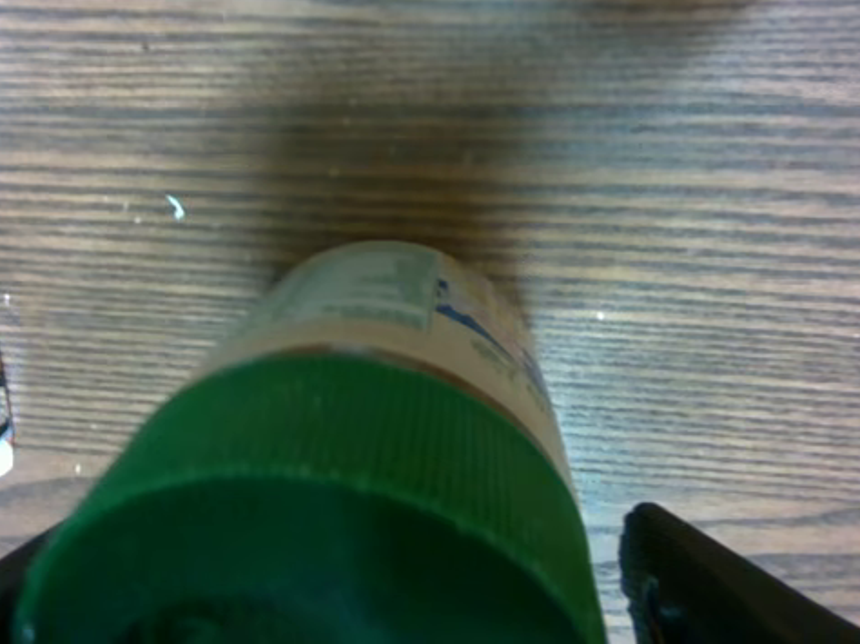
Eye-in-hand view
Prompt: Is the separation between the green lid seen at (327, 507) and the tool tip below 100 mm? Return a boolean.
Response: true

